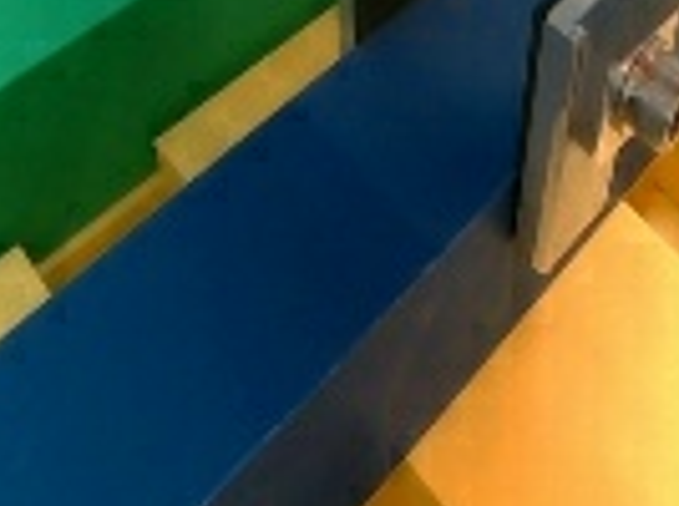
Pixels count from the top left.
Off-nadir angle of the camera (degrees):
38°
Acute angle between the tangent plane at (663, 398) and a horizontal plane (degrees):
1°
